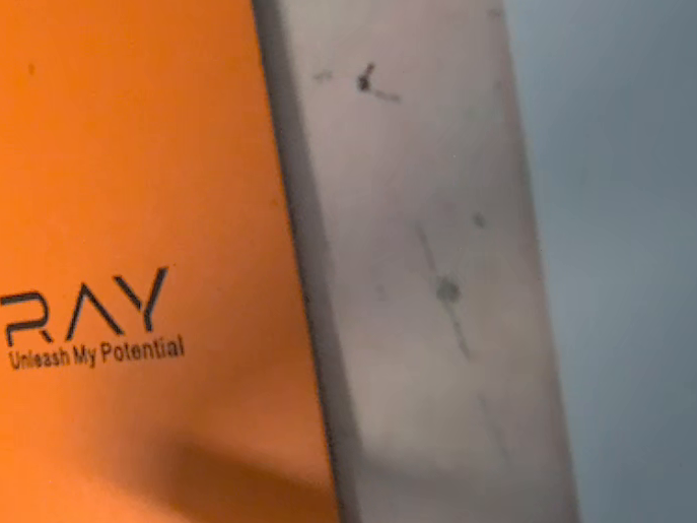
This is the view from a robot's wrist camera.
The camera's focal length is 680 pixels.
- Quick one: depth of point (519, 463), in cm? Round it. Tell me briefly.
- From where the picture was taken, point (519, 463) is about 9 centimetres away.
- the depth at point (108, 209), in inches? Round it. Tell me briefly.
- In this image, the depth of point (108, 209) is roughly 4 inches.
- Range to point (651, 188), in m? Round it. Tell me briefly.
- The estimated depth of point (651, 188) from the camera is 0.08 metres.
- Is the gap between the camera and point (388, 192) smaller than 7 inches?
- yep
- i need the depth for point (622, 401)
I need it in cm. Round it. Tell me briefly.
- Point (622, 401) has a depth from the camera of 8 centimetres.
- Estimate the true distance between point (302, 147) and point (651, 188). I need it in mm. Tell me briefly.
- The 3D distance between point (302, 147) and point (651, 188) comes to 39 millimetres.
